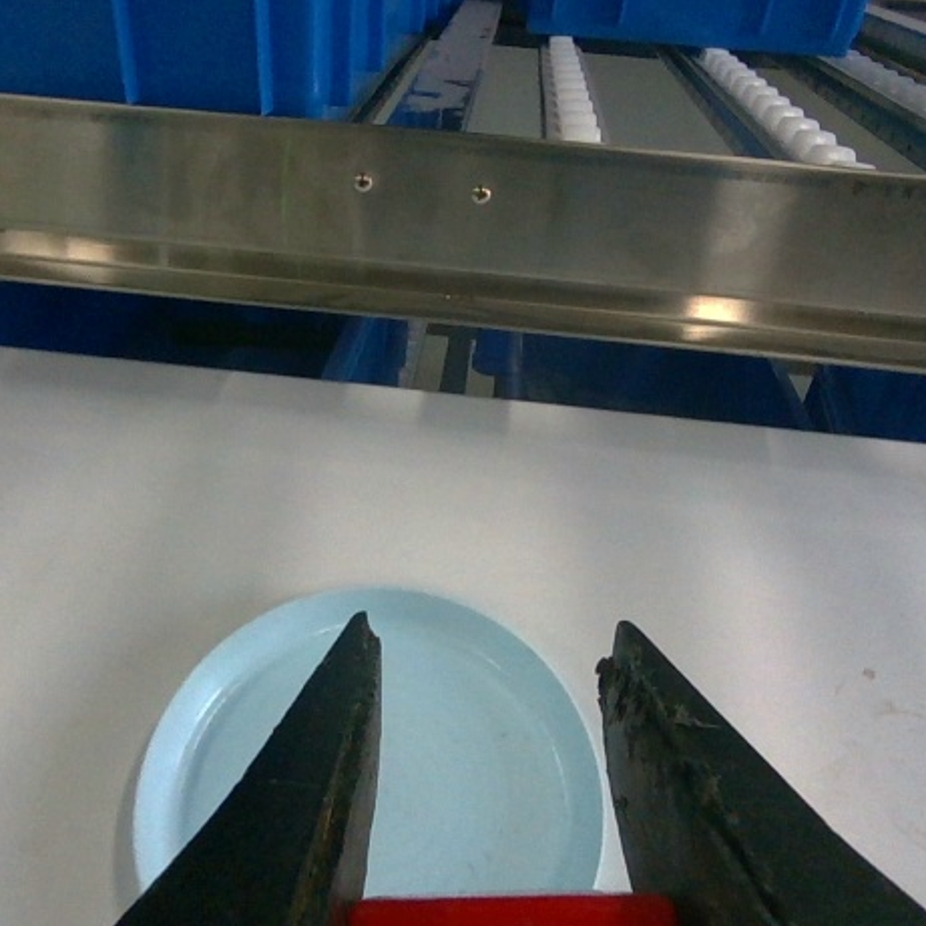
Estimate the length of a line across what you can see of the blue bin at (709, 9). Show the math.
True size ~ 32.2 cm
Opposite edges: (529, 9), (862, 9)
Size in pixels = 862 - 529 = 333 px
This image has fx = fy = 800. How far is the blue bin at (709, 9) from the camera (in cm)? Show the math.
Distance from the camera = focal length * true size / size in pixels = 800 * 32.2 / 333 = 77.4 cm
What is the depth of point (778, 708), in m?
0.37
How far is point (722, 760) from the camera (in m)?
0.07
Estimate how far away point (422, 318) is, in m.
0.42
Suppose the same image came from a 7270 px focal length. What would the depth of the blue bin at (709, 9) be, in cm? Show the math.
Distance from the camera = focal length * true size / size in pixels = 7270 * 32.2 / 333 = 703.0 cm
